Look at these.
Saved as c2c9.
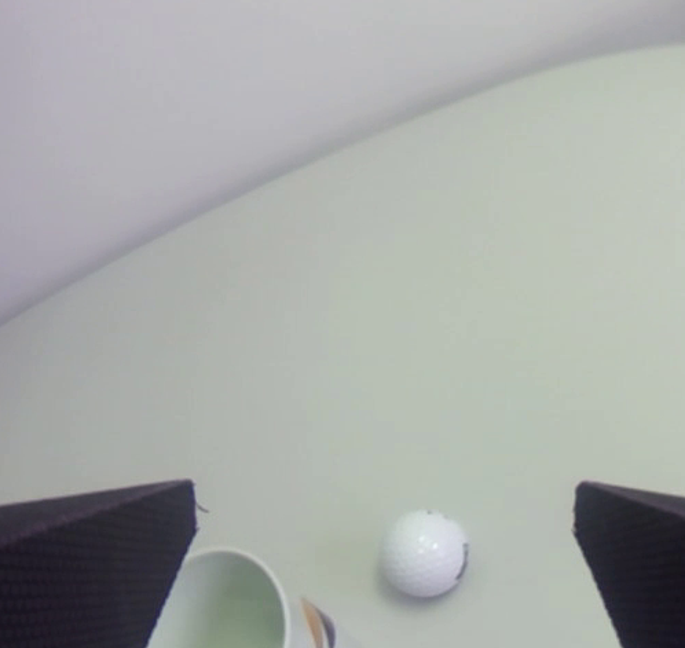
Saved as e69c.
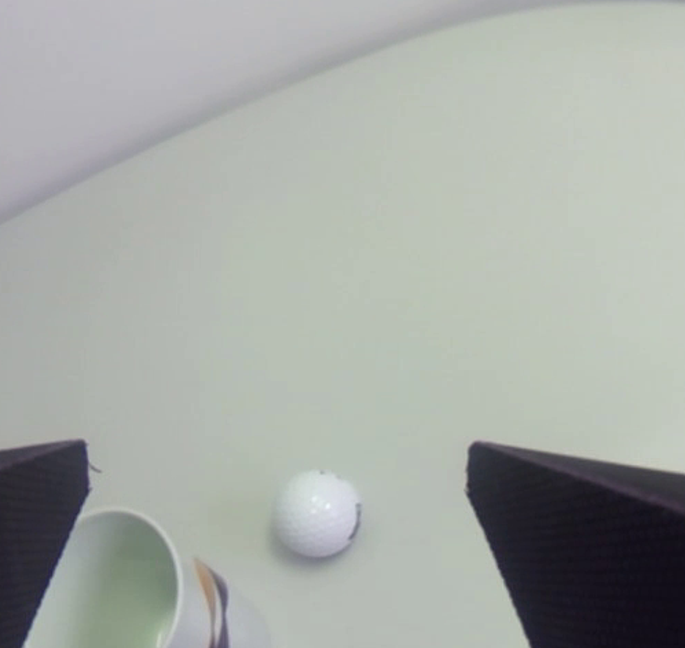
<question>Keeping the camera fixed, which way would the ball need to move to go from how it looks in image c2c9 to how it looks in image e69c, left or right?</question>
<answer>left</answer>
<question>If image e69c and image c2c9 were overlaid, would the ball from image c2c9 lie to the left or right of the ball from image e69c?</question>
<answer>right</answer>
